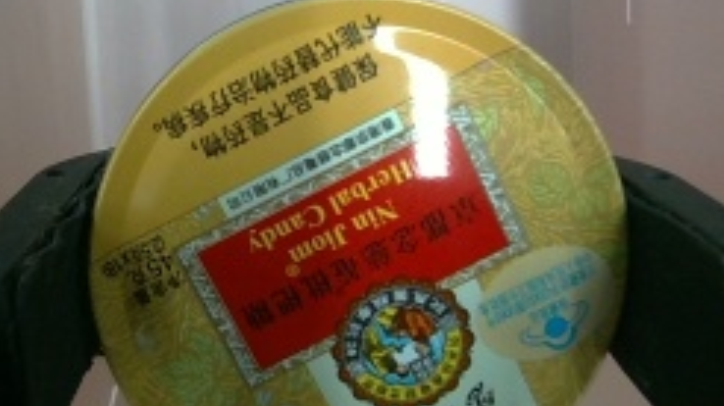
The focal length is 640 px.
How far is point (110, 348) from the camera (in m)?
0.08
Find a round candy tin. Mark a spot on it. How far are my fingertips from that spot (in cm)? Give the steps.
Where the fingertips would meet: at (340, 187), depth: about 11.2 cm
Round candy tin: at (357, 275), depth: about 7.8 cm
Forward = object depth - fingertip depth = 7.8 - 11.2 = -3.4 cm
Right of the fingertips: about -0.1 cm
Down from the fingertips: about 0.9 cm
Total distance = sqrt(forward^2 + right^2 + down^2) = sqrt((-3.4)^2 + (-0.1)^2 + 0.9^2) = 3.5 cm
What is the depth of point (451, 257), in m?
0.08
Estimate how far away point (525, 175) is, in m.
0.08
